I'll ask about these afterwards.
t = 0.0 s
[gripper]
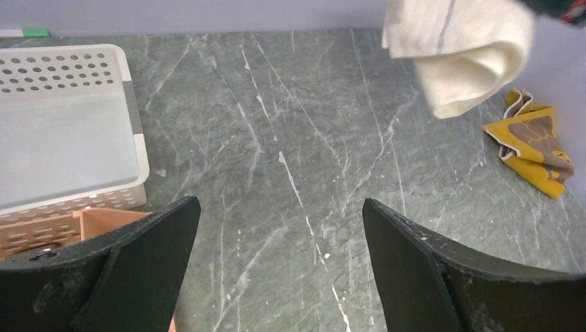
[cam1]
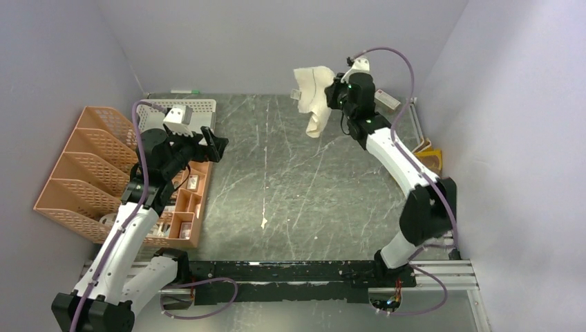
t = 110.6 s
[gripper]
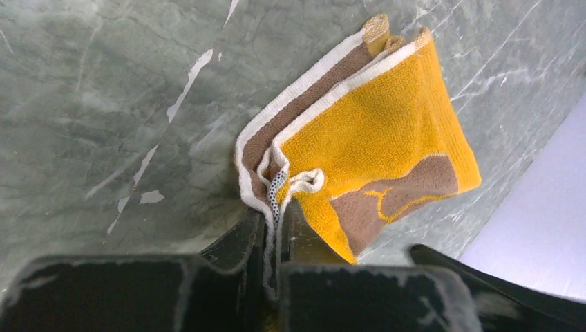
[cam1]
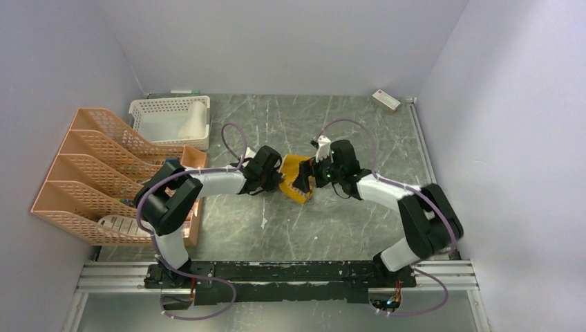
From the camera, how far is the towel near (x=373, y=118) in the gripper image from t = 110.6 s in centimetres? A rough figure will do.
15
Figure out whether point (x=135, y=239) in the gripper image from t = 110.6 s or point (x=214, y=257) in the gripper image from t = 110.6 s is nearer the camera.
point (x=214, y=257) in the gripper image from t = 110.6 s
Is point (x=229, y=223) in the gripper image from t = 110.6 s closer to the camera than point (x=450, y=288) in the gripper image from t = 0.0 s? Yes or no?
No.
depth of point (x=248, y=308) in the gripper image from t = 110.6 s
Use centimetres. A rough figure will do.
6
